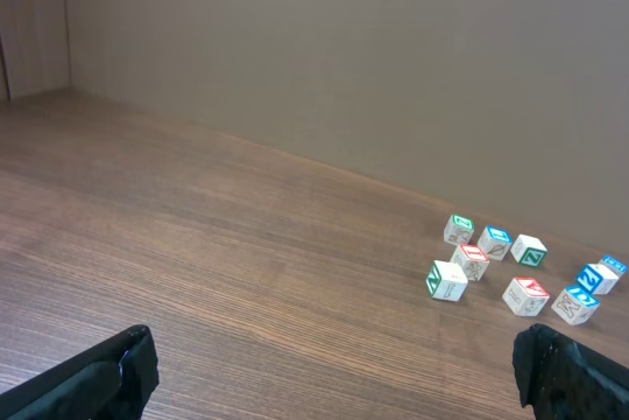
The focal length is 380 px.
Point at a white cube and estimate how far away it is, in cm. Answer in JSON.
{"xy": [525, 296], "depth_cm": 40.6}
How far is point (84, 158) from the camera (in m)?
0.452
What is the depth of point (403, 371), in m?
0.306
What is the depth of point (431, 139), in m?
0.594
